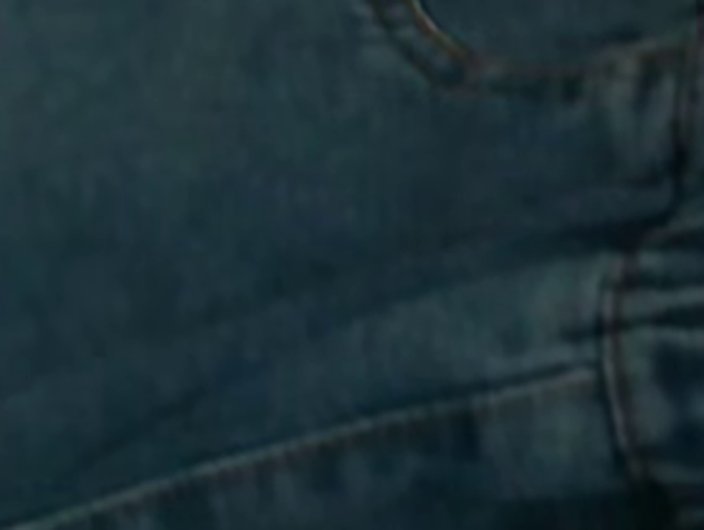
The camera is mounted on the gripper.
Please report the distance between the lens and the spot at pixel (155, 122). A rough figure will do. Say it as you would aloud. Fourteen inches.
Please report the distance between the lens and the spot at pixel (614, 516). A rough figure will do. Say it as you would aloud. Ten inches.
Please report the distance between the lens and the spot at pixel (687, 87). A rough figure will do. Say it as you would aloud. Eleven inches.
